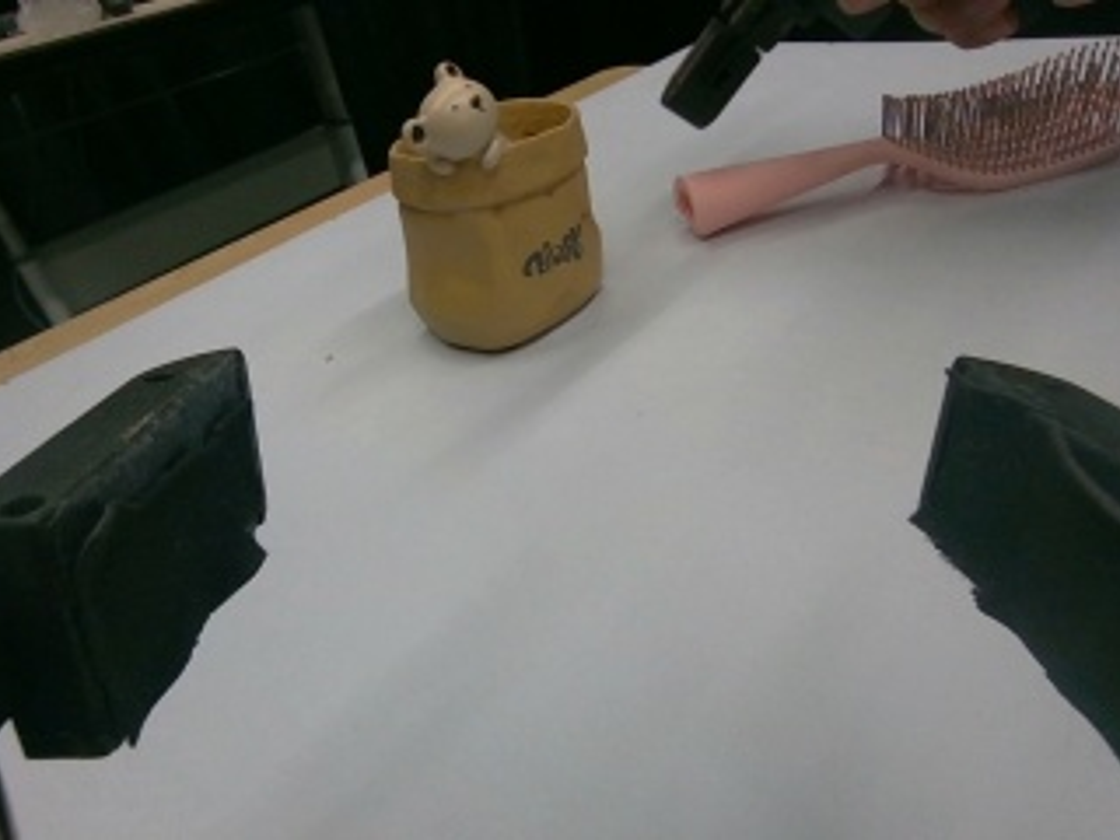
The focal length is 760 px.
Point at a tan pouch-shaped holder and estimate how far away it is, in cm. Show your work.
Position in the image: (498, 222)
Edge pixels: (408, 241), (588, 211)
Size in the image = √((588 - 408)² + (241 - 211)²) = 182 px
Real size ≈ 7.2 cm
Distance = focal length · real size / size in the image = 760 · 7.2 / 182 = 30.1 cm
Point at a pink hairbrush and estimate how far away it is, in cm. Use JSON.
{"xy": [1009, 131], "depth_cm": 36.2}
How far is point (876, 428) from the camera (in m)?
0.24
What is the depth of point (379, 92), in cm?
204.2
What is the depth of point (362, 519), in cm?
24.3
